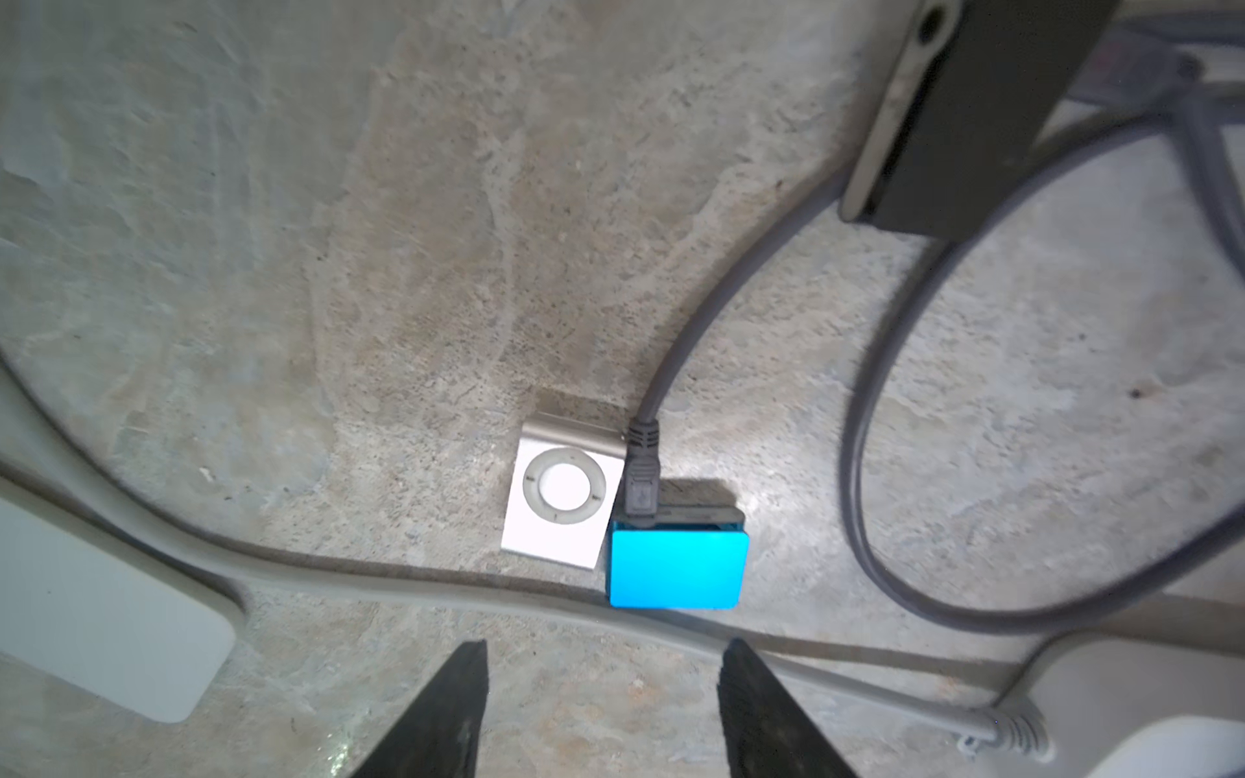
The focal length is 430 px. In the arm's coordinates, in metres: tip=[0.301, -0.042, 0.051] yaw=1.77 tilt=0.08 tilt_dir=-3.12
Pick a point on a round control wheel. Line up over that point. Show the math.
Round control wheel: pixel (564, 479)
Spot straight below the gripper: (603, 553)
Error right in the image ≈ -0.010 m
Error up in the image ≈ 0.021 m
Image right, in the arm's axes = (cos(yaw), sin(yaw)) = (cos(1.77), sin(1.77)) = (-0.198, 0.980)
Image up, in the arm's axes = (-sin(yaw), cos(yaw)) = (-0.980, -0.198)
Move = error right * image right + error up * image up = -0.010 * (-0.198, 0.980) + 0.021 * (-0.980, -0.198) = (-0.019, -0.014) m
Goal = tip + move = (0.301, -0.042) + (-0.019, -0.014) = (0.282, -0.056) m
Length of the move = sqrt((-0.019)^2 + (-0.014)^2) = 0.024 m
Lined up to begin with (within 0.02 m)? 0.024 >= 0.02, so no
